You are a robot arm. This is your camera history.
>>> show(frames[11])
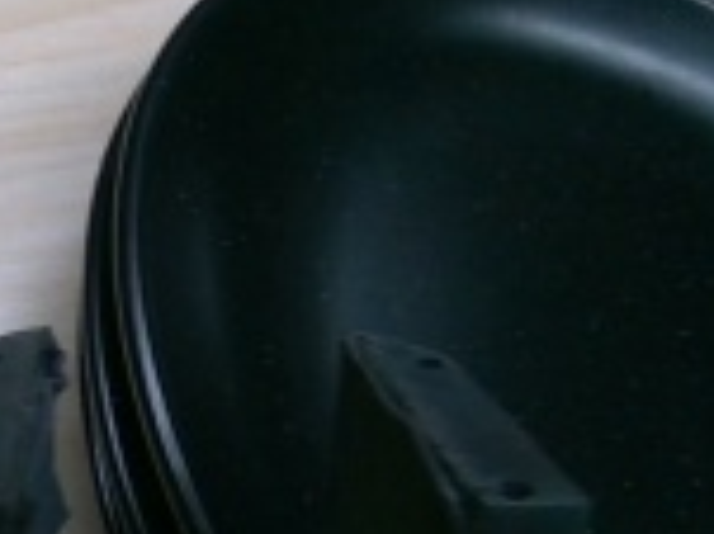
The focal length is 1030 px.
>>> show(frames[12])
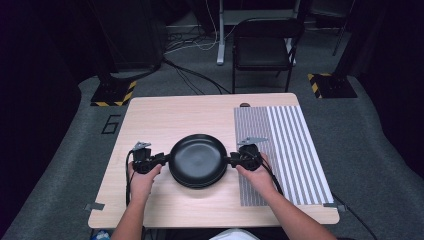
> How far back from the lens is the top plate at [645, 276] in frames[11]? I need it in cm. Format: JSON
{"result_cm": 23.6}
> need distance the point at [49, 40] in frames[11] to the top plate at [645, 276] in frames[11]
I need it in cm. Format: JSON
{"result_cm": 13.7}
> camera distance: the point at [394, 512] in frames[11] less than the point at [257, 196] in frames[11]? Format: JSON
{"result": true}
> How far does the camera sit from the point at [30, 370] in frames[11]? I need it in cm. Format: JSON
{"result_cm": 9.2}
